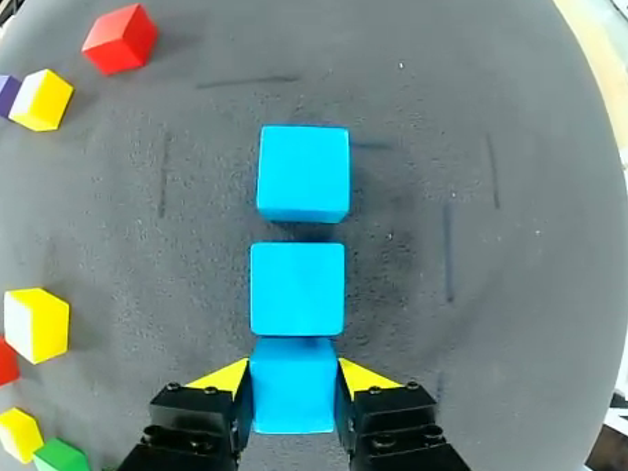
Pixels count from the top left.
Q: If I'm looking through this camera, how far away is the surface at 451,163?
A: From where the picture was taken, the surface at 451,163 is about 12.8 cm away.
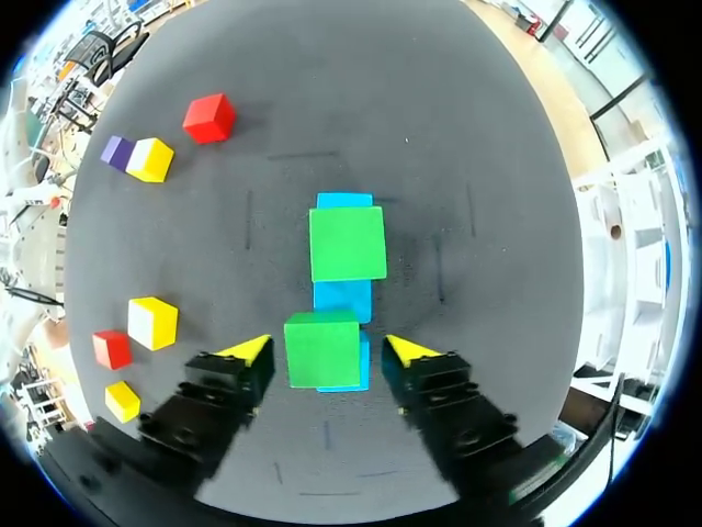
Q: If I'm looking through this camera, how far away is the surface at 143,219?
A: From where the picture was taken, the surface at 143,219 is about 15.3 cm away.
